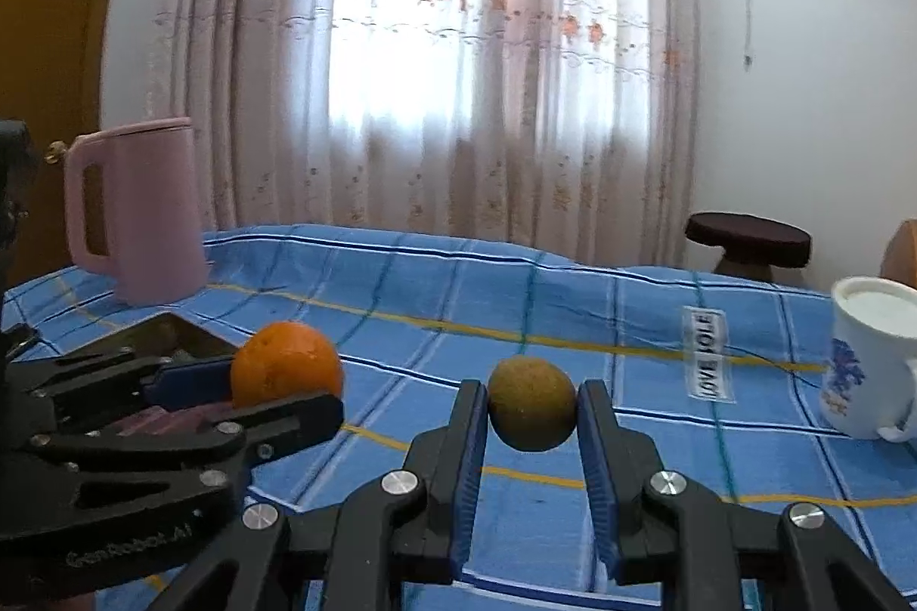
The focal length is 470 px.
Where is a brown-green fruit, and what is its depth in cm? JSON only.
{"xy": [532, 396], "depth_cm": 12.4}
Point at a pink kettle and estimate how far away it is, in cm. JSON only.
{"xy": [154, 260], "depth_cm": 41.1}
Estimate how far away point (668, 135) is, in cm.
220.4
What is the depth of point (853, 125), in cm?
179.9
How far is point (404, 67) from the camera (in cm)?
124.4
